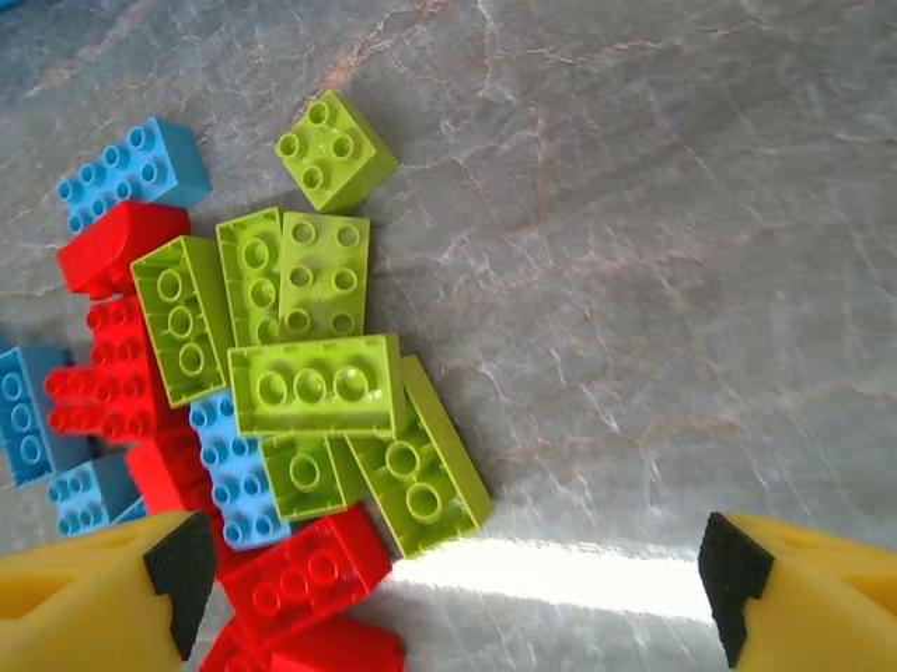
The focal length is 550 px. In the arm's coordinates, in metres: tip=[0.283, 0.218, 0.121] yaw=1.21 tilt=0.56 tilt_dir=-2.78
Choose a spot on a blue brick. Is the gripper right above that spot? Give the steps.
Blue brick: pixel (21, 406)
Where the gripper would land: (572, 421)
Gap right in the image ≈ -0.256 m
Gap up in the image ≈ -0.007 m, ignoring height (the point only appears above the landing spot because of the viewpoint)
Image right, in the arm's axes = (cos(yaw), sin(yaw)) = (cos(1.21), sin(1.21)) = (0.353, 0.936)
Image up, in the arm's axes = (-sin(yaw), cos(yaw)) = (-0.936, 0.353)
Move = gap right * image right + gap up * image up = -0.256 * (0.353, 0.936) + (-0.007) * (-0.936, 0.353) = (-0.084, -0.242) m
Target = tip + move = (0.283, 0.218) + (-0.084, -0.242) = (0.199, -0.024) m
Length of the move = sqrt((-0.084)^2 + (-0.242)^2) = 0.256 m
Lined up (within 0.02 m)? 0.256 >= 0.02, so no
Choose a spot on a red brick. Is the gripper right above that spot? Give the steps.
Red brick: pixel (330, 651)
Where the gripper would land: (572, 421)
Gap right in the image ≈ -0.087 m
Gap up in the image ≈ -0.090 m
Image right, in the arm's axes = (cos(yaw), sin(yaw)) = (cos(1.21), sin(1.21)) = (0.353, 0.936)
Image up, in the arm's axes = (-sin(yaw), cos(yaw)) = (-0.936, 0.353)
Move = gap right * image right + gap up * image up = -0.087 * (0.353, 0.936) + (-0.090) * (-0.936, 0.353) = (0.054, -0.113) m
Target = tip + move = (0.283, 0.218) + (0.054, -0.113) = (0.337, 0.105) m
Length of the move = sqrt(0.054^2 + (-0.113)^2) = 0.125 m
Lined up (within 0.02 m)? 0.125 >= 0.02, so no
